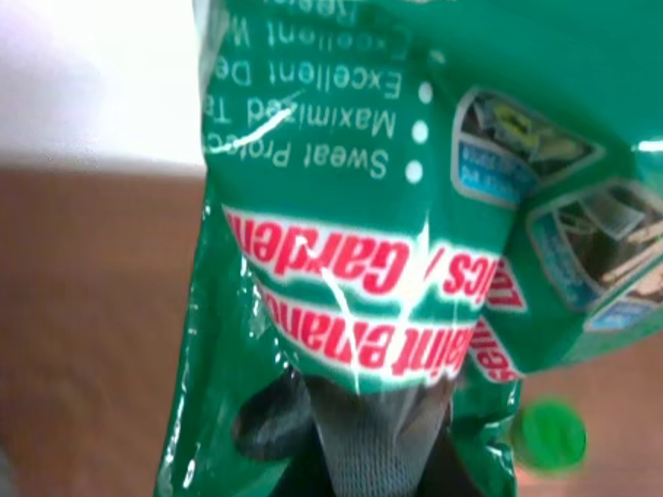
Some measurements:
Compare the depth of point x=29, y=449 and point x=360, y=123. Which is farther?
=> Point x=29, y=449.
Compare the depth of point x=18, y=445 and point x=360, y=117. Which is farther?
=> Point x=18, y=445.
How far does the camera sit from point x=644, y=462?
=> 0.488 m.
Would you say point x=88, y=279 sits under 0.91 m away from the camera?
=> Yes.
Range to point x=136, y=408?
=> 0.469 m.
